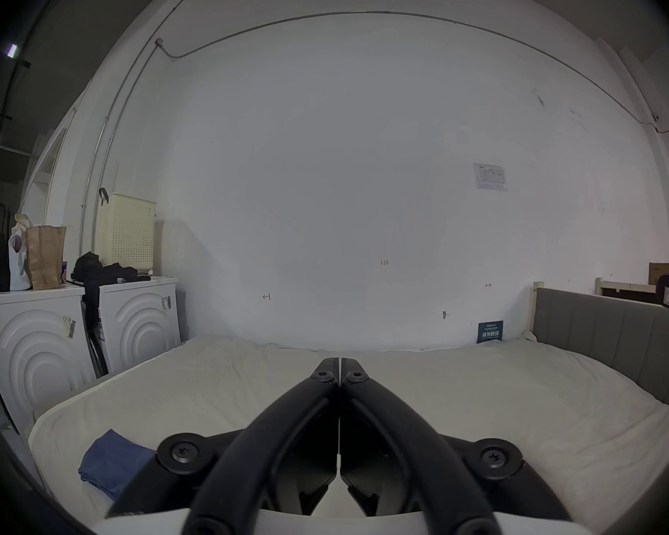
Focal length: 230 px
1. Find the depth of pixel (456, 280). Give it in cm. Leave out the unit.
110.8
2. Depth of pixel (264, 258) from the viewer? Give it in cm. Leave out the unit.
123.1
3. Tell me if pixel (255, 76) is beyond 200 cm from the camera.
No
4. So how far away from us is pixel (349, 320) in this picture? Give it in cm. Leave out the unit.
117.7
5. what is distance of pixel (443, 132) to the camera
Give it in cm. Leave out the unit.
108.8
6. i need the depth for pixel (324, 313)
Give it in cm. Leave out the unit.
119.2
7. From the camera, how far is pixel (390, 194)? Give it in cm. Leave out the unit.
114.0
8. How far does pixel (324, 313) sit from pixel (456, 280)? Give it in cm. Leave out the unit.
73.4
